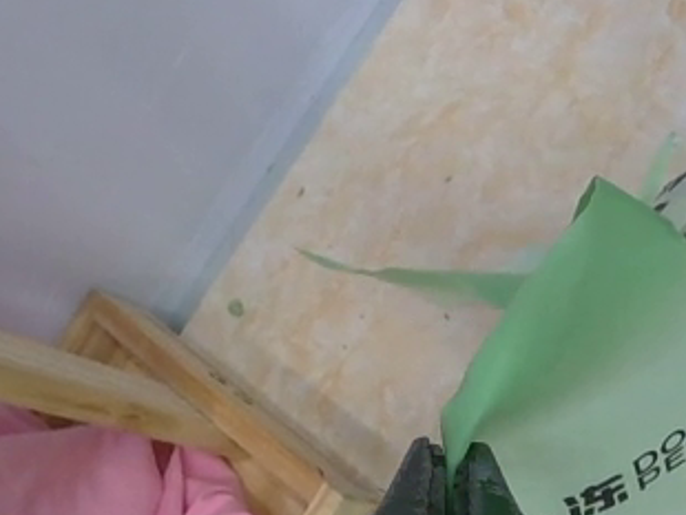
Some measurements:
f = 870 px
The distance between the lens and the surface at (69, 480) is 485 mm.
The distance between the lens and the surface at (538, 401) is 156 mm.
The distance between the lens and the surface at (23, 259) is 544 mm.
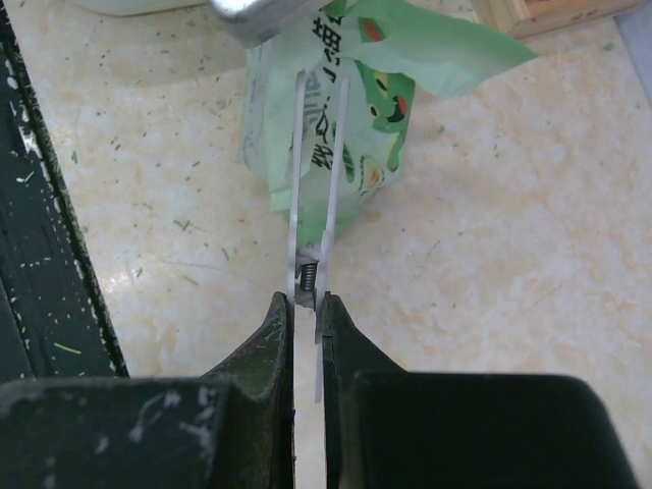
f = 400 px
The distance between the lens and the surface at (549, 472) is 30 mm.
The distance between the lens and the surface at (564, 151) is 490 mm.
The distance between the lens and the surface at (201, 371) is 378 mm.
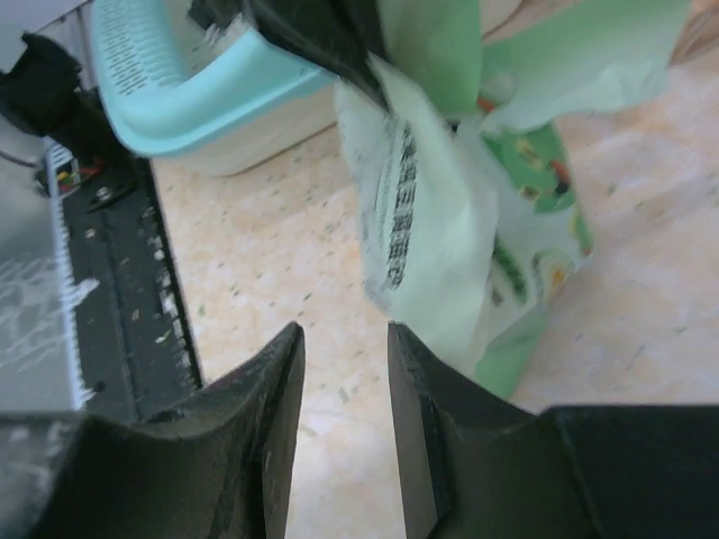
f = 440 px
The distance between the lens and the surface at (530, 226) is 255 mm.
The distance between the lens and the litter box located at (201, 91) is 369 mm.
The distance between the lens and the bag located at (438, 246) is 179 mm.
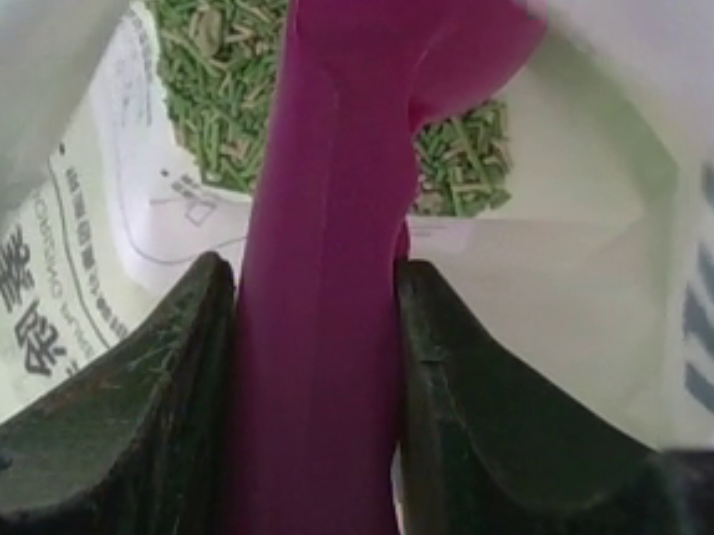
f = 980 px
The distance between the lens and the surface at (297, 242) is 129 mm.
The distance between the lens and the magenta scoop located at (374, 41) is 147 mm.
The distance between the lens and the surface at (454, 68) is 154 mm.
